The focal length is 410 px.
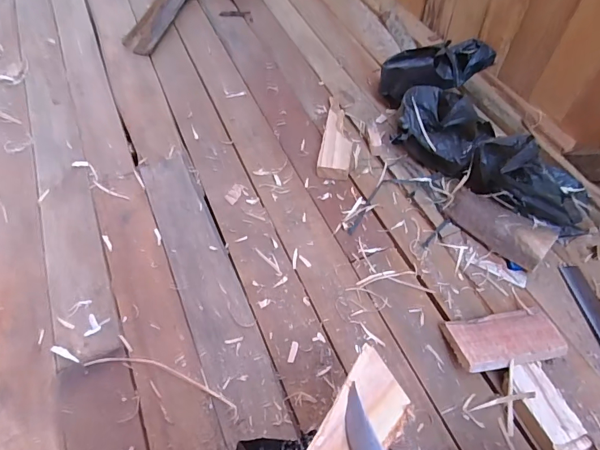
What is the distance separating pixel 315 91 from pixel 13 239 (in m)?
0.65

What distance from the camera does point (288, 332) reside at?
613mm

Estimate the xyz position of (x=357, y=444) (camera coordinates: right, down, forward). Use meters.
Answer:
(0.051, 0.194, 0.363)

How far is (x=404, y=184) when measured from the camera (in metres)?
0.77

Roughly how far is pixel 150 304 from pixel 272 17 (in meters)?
0.84

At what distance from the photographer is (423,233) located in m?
0.71

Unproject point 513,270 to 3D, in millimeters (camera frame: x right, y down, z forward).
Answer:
(346, 74, 660)

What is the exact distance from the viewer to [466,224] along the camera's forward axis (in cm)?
69.8

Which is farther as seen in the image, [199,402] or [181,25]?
[181,25]

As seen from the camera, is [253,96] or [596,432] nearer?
[596,432]

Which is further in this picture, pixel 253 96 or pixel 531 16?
pixel 253 96

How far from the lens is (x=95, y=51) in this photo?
3.253 feet

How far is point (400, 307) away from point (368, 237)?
0.442 ft

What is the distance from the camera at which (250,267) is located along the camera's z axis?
67.4 centimetres

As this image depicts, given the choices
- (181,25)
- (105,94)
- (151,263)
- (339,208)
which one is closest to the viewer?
(151,263)

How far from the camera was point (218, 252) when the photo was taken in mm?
687

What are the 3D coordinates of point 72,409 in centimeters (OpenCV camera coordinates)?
(-30.0, 24.3, 54.7)

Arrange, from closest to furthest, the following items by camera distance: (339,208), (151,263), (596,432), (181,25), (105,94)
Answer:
(596,432) < (151,263) < (339,208) < (105,94) < (181,25)

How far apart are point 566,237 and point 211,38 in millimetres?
905

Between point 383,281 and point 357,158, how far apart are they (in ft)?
0.89

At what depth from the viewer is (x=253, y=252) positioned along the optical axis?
2.270ft

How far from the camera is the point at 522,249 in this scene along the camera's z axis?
657mm

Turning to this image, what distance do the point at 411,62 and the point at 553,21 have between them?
0.25 metres
